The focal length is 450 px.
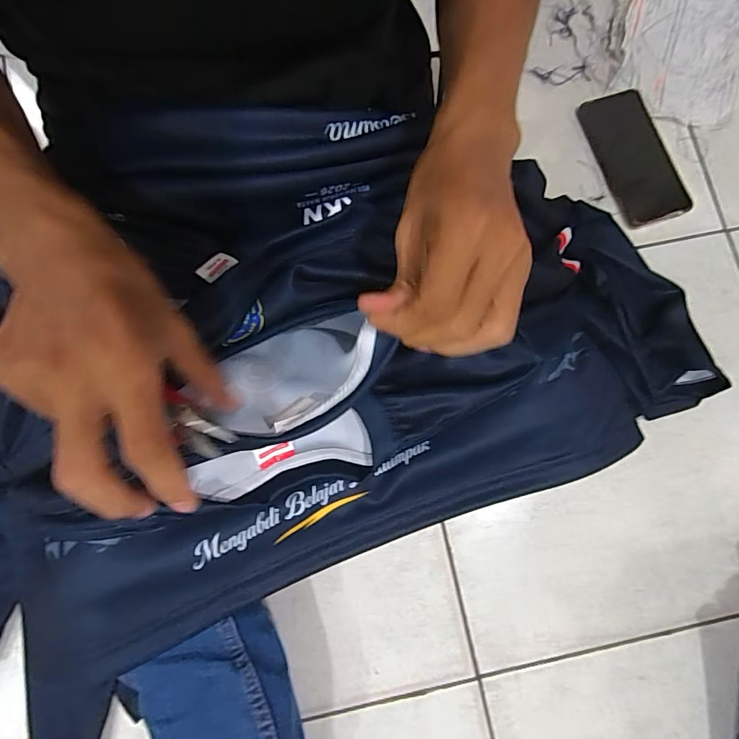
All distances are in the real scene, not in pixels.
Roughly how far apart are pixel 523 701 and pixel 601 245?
18.59 inches

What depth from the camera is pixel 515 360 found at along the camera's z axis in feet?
1.133

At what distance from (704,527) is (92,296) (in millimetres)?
573

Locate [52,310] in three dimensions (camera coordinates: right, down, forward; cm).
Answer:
(-15.7, -3.0, 22.3)

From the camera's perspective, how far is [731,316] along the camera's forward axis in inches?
19.38

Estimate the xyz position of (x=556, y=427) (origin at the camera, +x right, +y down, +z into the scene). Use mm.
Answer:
(144, 45, 347)

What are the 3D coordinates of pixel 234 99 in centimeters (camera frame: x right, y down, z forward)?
(-10.5, -21.0, 35.0)

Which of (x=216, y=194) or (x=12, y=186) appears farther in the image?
(x=216, y=194)

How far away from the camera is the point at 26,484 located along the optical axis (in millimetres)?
325

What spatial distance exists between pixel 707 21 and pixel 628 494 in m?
0.560

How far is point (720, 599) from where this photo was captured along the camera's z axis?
1.452 feet

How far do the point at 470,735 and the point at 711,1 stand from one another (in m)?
0.848

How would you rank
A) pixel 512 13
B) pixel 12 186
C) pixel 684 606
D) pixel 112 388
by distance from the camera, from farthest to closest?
pixel 684 606 > pixel 512 13 > pixel 12 186 > pixel 112 388

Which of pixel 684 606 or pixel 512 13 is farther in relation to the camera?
pixel 684 606

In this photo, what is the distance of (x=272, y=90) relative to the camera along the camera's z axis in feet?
1.141

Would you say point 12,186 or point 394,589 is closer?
point 12,186

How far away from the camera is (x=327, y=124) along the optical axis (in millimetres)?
343

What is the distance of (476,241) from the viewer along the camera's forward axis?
0.212m

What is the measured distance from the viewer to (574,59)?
542 millimetres

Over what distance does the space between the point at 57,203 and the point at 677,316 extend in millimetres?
538

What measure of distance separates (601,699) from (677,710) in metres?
0.071

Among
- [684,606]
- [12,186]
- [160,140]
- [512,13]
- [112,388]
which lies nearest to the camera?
[112,388]

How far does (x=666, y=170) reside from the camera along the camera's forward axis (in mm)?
516
